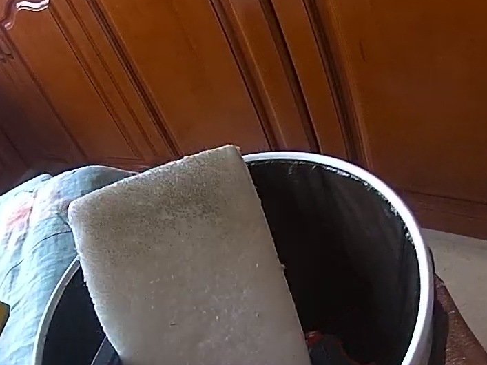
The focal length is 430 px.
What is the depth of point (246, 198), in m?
0.098
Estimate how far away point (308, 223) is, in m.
0.257
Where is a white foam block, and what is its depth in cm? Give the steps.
Position in the image: (184, 277)
Opposite edges: (115, 347), (288, 290)
Apparent span = √((288 - 115)² + (347 - 290)²) = 182 px
True span ≈ 4.4 cm
Depth = focal length · true span / apparent span = 430 · 4.4 / 182 = 10.4 cm
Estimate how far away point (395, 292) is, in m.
0.208
